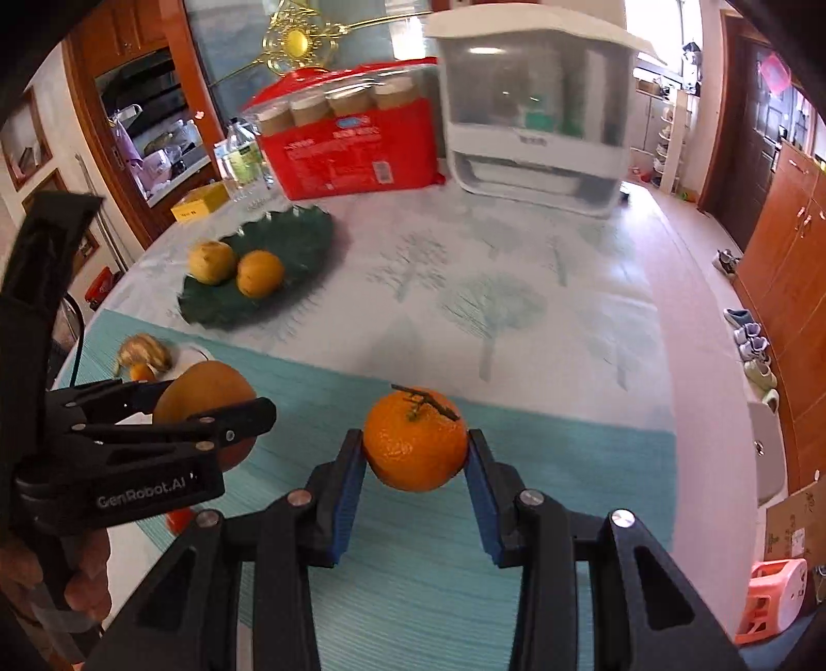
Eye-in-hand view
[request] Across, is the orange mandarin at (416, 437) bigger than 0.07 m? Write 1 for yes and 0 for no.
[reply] 0
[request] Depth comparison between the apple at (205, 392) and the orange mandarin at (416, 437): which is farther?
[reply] the apple
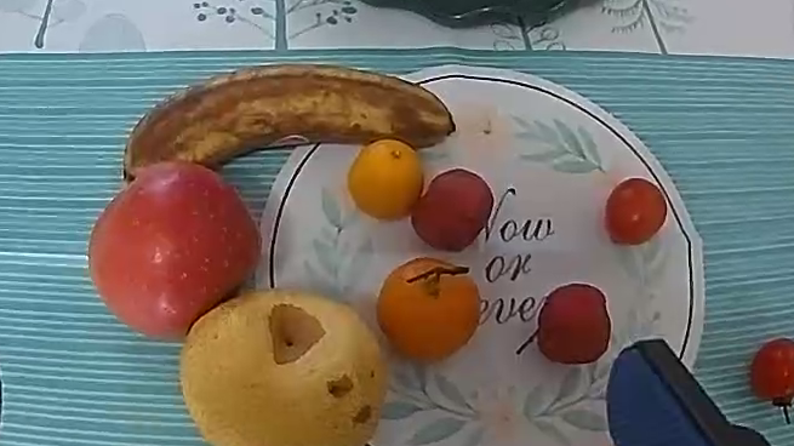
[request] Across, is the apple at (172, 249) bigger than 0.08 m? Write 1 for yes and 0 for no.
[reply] 0
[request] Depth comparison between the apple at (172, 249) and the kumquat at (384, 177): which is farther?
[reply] the kumquat
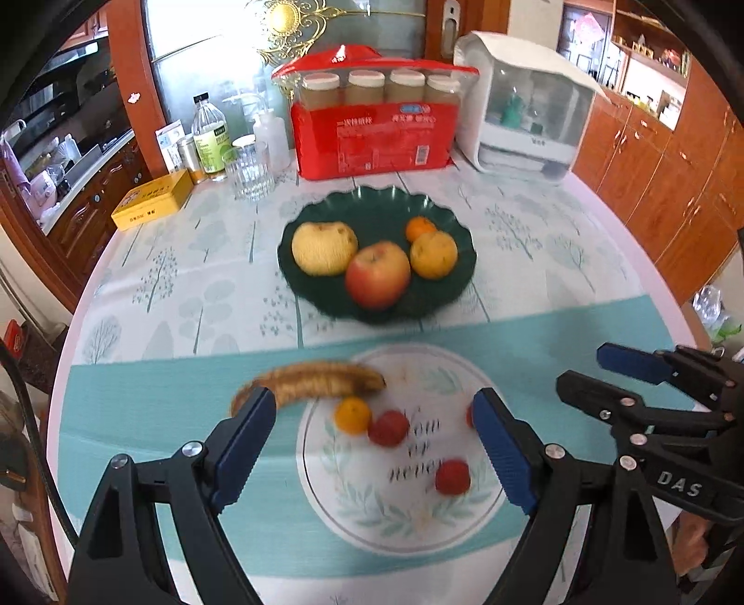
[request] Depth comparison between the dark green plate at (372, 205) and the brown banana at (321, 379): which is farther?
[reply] the dark green plate
